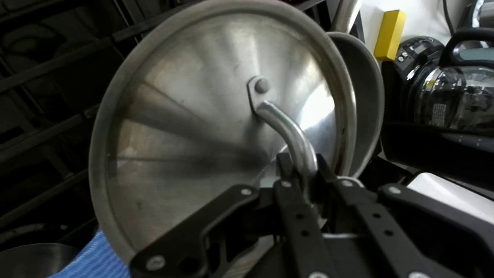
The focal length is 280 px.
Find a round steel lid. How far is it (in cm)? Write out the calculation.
Pixel: (182, 143)
Opposite edges: (89, 163), (343, 60)
Size in pixels = sqrt((343 - 89)**2 + (163 - 60)**2) = 274 px
Physical size ~ 16.5 cm
Depth = focal length * physical size / size in pixels = 280 * 16.5 / 274 = 16.9 cm
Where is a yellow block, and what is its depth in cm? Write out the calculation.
Pixel: (395, 16)
Opposite edges: (379, 32), (400, 38)
Size in pixels = sqrt((400 - 379)**2 + (38 - 32)**2) = 22 px
Physical size ~ 3.7 cm
Depth = focal length * physical size / size in pixels = 280 * 3.7 / 22 = 47.1 cm
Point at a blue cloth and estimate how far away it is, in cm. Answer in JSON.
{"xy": [97, 263], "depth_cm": 22.8}
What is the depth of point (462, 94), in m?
0.488
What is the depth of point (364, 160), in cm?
37.0
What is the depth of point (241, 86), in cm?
16.1
